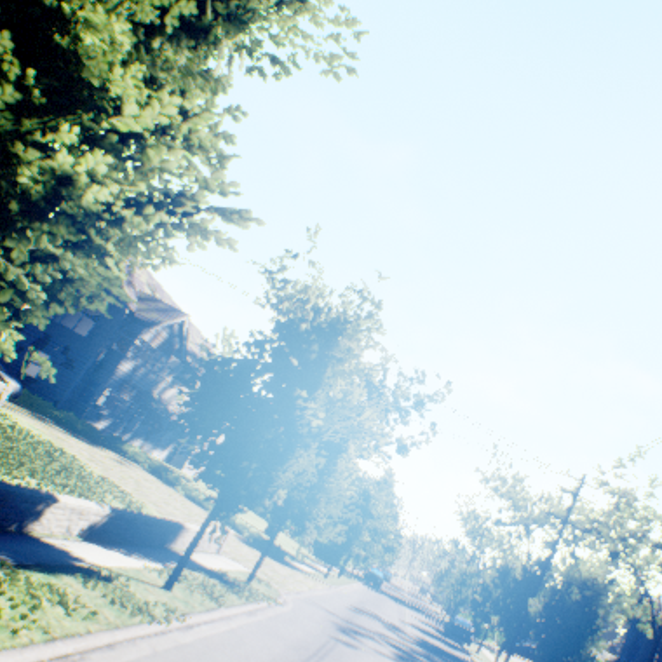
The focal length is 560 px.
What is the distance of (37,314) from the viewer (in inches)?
180

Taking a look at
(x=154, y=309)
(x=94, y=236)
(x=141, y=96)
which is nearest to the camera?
(x=141, y=96)

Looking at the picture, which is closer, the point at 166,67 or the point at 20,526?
the point at 166,67

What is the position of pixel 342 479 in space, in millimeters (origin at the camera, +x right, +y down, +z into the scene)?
(410, 4707, 16978)

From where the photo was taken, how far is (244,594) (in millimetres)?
14460

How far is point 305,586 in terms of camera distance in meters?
24.2

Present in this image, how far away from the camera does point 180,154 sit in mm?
4630

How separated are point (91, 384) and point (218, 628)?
26374 mm

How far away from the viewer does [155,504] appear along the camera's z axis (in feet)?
76.0

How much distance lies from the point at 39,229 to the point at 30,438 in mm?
19588

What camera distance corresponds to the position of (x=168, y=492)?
29.2 meters

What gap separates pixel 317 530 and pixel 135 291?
81.1 ft

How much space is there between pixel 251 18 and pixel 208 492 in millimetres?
40185

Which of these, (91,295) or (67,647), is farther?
(67,647)

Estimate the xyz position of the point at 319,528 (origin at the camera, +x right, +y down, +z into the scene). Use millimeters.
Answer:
(-308, 6355, 17258)

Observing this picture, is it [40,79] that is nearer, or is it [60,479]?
[40,79]

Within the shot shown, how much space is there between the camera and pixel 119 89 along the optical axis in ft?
14.7

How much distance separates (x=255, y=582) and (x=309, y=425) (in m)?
8.30

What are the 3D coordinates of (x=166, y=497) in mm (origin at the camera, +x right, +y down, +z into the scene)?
(-7558, 8041, 26955)

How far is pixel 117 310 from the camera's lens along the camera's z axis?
35465 mm

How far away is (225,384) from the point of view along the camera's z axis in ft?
39.1

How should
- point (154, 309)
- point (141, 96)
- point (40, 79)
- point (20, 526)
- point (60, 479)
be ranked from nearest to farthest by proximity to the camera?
point (40, 79)
point (141, 96)
point (20, 526)
point (60, 479)
point (154, 309)

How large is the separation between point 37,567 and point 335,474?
9.70 m
